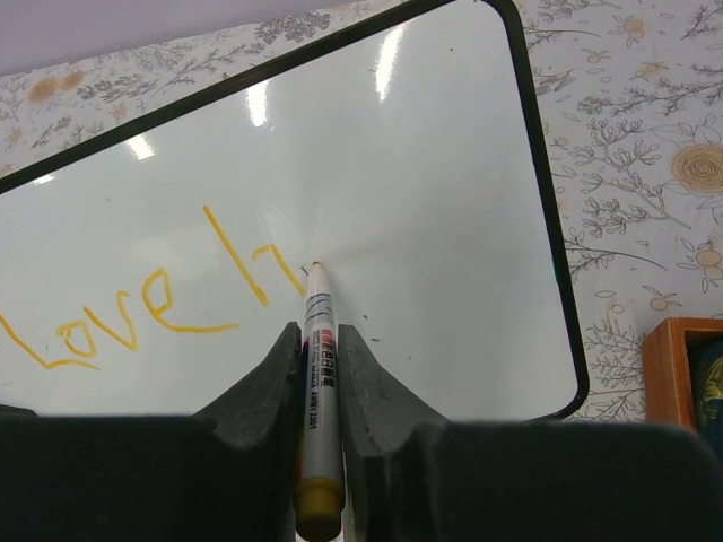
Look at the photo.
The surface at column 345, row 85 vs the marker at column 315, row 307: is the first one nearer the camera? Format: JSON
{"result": false}
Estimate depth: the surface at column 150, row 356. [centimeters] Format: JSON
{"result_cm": 23.1}
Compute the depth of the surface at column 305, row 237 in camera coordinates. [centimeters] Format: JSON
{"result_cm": 20.7}
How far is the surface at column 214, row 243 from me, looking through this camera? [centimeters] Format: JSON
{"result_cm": 20.6}
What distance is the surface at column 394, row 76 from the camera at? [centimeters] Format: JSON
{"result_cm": 18.1}
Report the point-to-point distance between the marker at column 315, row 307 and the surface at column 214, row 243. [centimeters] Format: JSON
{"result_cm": 7.4}
